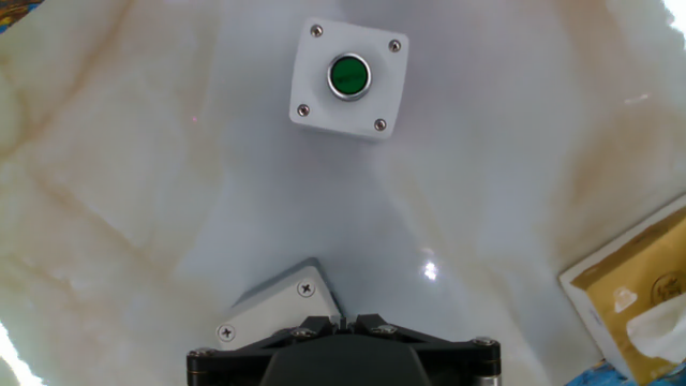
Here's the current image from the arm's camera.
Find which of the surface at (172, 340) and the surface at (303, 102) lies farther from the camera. Of the surface at (172, 340) and the surface at (303, 102), the more distant from the viewpoint is the surface at (172, 340).
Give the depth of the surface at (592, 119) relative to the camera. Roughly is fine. The camera sees the surface at (592, 119) at a depth of 40 centimeters.
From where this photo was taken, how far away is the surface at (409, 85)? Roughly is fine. The distance from the camera to the surface at (409, 85) is 40 centimeters.
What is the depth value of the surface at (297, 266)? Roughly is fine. The surface at (297, 266) is at a depth of 41 centimeters.
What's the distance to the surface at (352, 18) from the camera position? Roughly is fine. The range from the camera to the surface at (352, 18) is 39 centimeters.
